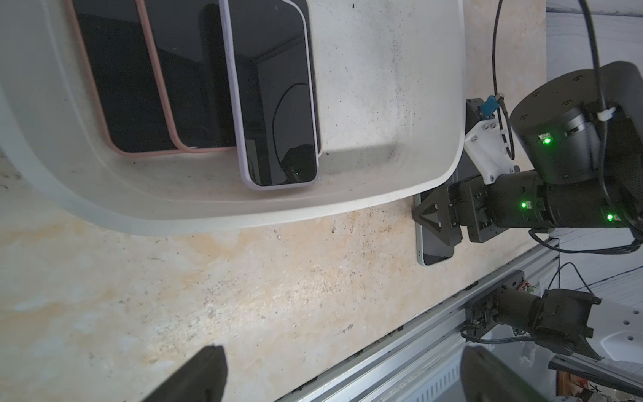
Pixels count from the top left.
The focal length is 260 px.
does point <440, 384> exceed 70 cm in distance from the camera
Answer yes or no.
no

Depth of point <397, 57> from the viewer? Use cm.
31.9 cm or so.

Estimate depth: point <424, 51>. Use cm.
Approximately 29.8 cm.

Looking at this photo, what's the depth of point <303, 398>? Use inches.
Somewhere near 10.9 in.

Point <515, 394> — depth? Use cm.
Around 6.2 cm.

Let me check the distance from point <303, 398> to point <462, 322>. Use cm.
They're about 29.4 cm apart.

